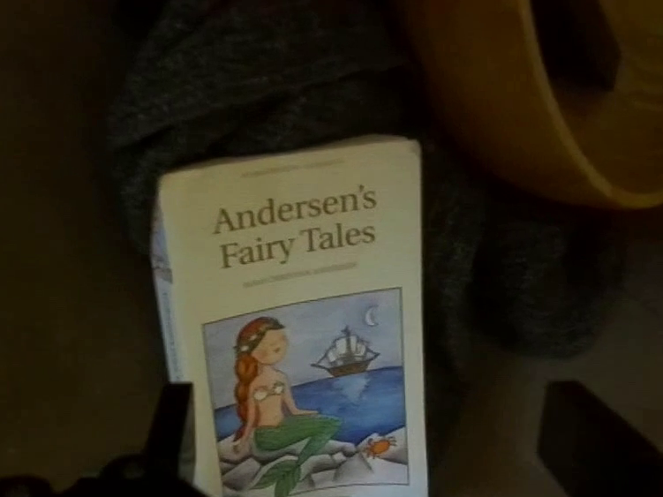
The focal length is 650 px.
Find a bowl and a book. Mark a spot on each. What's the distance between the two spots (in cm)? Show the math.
Bowl: at (490, 106), depth ≈ 30.0 cm
Book: at (300, 257), depth ≈ 31.4 cm
Gap in the image plane ≈ 11.1 cm
Depth gap = 31.4 - 30.0 = 1.4 cm
Total distance = √(gap in the image plane² + depth gap²) = √(11.1² + 1.4²) = 11.2 cm
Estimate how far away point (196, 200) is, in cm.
29.2
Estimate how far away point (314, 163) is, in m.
0.301
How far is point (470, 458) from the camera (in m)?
0.458
